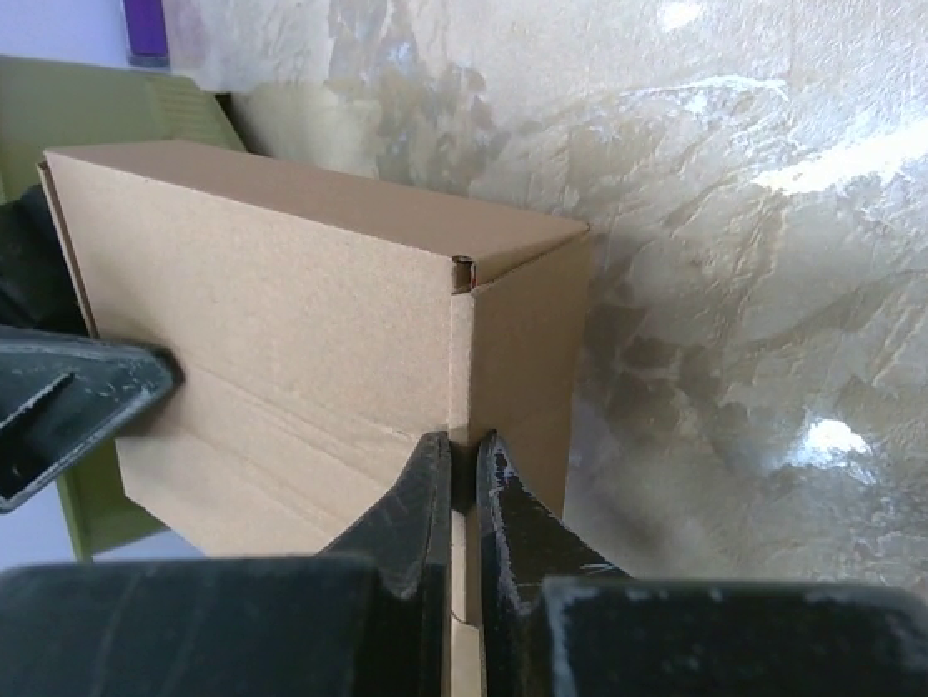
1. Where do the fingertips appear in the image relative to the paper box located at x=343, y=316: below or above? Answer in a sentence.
In the image, the fingertips are below the paper box located at x=343, y=316.
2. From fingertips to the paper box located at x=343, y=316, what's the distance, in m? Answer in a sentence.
The paper box located at x=343, y=316 sits 0.041 m from the gripper's fingertips.
